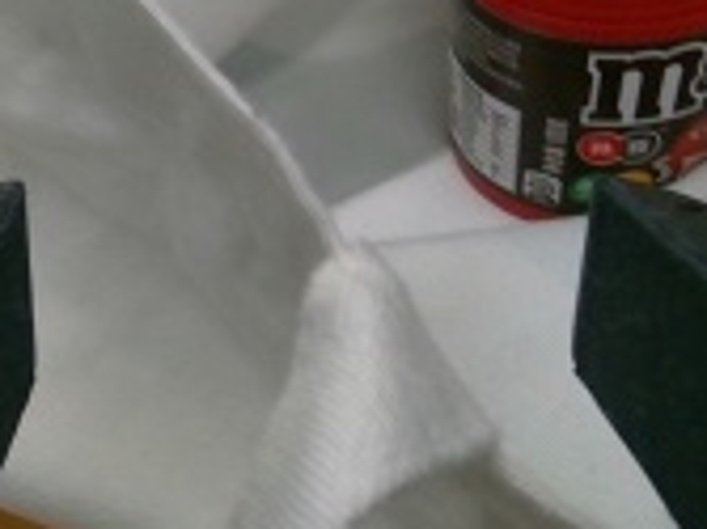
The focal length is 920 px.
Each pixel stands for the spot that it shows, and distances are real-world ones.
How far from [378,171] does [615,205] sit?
5.60 inches

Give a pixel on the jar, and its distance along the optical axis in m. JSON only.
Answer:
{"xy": [611, 2], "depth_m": 0.171}

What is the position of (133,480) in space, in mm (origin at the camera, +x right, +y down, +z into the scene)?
(-37, 36, 152)

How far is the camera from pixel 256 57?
0.860 feet

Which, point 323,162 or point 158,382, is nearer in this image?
point 158,382

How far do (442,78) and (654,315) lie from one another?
0.563ft

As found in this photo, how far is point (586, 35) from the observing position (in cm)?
17.8

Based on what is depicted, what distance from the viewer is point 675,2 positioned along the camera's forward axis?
171 mm

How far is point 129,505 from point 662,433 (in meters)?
0.09

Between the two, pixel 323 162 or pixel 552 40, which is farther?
pixel 323 162

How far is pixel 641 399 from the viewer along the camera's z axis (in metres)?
0.10

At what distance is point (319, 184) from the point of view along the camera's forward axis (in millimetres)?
239

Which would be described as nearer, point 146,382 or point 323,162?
point 146,382

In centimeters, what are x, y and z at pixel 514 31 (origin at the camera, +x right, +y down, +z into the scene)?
(3.1, -4.6, 18.5)

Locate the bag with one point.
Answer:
(162,209)

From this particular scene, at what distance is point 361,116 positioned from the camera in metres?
0.25

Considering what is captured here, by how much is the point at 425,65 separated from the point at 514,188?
0.190 ft

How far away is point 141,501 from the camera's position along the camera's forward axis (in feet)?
0.50

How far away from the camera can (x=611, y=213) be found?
0.10 meters
